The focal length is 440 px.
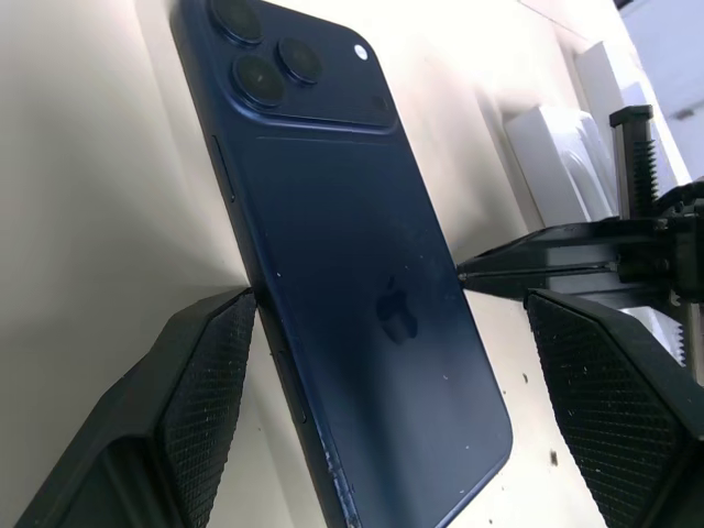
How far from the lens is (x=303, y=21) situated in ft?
0.434

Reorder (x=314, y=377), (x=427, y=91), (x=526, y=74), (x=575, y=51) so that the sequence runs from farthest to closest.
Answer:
(x=575, y=51) → (x=526, y=74) → (x=427, y=91) → (x=314, y=377)

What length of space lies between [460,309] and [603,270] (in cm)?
5.2

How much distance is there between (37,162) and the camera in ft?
0.285

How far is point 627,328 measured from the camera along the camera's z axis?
7.3cm

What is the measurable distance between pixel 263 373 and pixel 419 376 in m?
0.044

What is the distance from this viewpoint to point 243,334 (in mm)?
92

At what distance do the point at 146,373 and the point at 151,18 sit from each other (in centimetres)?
9.4

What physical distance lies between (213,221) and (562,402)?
0.086 metres

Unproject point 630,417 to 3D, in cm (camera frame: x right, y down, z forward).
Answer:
(4.2, 2.3, 6.5)

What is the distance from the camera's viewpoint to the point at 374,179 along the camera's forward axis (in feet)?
0.432

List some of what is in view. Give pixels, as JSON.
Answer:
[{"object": "phone", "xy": [352, 276]}]

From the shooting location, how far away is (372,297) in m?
0.116

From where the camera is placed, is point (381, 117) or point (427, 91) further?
point (427, 91)

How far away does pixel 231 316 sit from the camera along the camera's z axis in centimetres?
8.6

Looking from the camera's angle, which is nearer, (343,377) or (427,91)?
(343,377)

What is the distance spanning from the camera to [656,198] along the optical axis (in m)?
0.166

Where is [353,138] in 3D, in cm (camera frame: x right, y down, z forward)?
(0.0, -4.0, 13.1)
